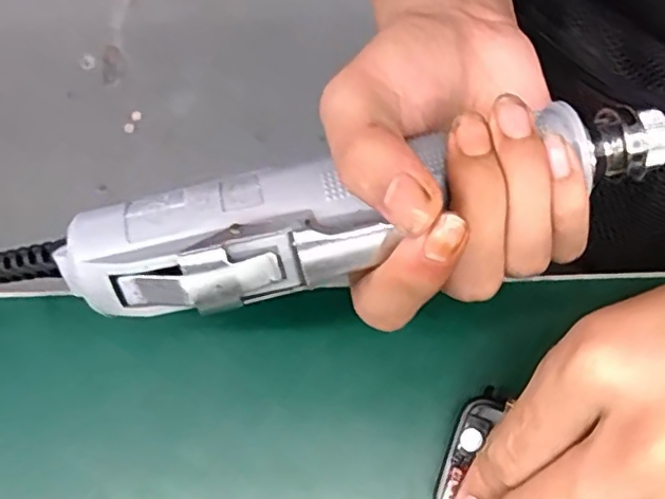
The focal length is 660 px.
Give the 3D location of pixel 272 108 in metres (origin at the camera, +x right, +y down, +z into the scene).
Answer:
(-0.112, -0.273, 1.325)

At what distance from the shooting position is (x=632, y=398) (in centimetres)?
13.5

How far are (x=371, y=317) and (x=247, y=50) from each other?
119.4 centimetres

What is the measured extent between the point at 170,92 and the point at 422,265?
45.83 inches

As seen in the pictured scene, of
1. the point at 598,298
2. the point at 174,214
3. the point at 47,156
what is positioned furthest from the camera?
the point at 47,156

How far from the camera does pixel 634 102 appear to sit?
1.031 ft

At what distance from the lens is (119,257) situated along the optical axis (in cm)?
19.1

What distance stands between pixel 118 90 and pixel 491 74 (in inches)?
45.87

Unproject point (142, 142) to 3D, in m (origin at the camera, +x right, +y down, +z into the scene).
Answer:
(-0.327, -0.187, 1.230)

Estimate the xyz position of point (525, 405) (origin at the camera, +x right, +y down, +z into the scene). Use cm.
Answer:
(4.9, 3.9, 16.0)

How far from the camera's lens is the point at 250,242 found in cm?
18.6

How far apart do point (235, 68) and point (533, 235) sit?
1.179 meters

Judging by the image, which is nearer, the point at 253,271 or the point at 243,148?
the point at 253,271

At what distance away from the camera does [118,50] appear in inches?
51.76

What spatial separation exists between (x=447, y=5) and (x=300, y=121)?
112.6 cm

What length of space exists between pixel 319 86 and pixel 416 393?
1213 mm

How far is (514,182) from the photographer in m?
0.186

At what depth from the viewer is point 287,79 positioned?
1.344 meters

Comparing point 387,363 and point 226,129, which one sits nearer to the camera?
point 387,363

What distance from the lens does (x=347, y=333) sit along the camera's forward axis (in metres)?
0.244

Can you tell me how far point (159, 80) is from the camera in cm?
127.7

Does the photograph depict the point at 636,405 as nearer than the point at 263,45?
Yes

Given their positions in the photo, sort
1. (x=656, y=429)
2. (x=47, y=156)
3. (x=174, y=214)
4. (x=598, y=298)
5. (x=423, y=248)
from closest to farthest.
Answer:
(x=656, y=429) → (x=423, y=248) → (x=174, y=214) → (x=598, y=298) → (x=47, y=156)
